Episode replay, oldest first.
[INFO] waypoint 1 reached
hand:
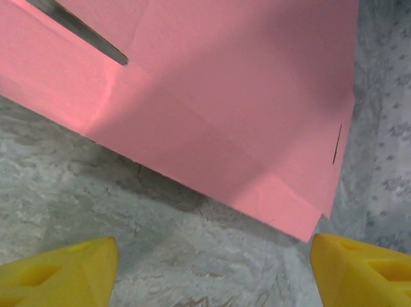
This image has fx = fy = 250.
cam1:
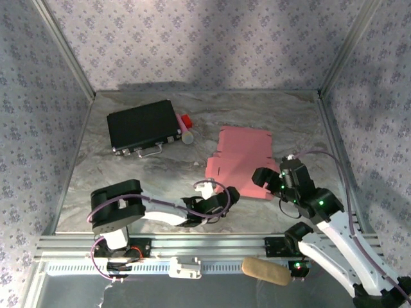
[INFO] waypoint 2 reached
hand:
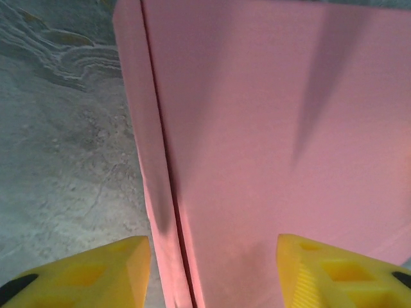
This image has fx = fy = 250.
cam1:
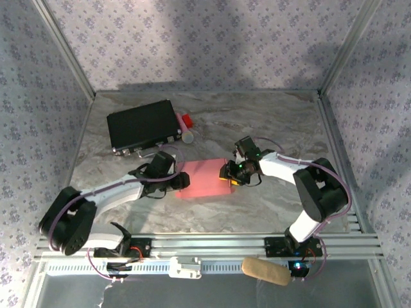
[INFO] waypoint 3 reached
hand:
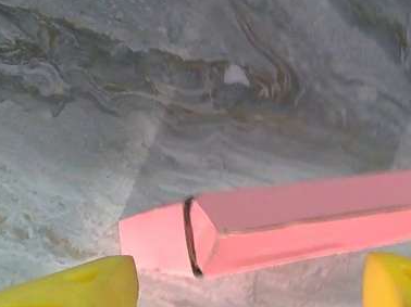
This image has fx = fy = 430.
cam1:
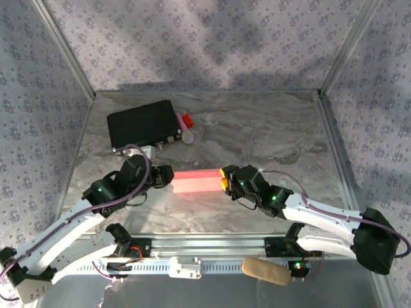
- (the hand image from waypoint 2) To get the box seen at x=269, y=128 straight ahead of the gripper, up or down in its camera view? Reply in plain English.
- I'd say up.
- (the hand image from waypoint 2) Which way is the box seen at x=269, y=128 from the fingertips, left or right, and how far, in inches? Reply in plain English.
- It comes to 1.2 in right.
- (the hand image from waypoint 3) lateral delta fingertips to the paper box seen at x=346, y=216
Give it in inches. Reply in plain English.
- About 1.5 in right, I think.
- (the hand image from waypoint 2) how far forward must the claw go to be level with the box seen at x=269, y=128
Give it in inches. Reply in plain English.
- Around 2.2 in to go.
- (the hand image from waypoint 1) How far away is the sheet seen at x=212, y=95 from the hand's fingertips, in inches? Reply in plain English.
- My estimate: 2.4 in.
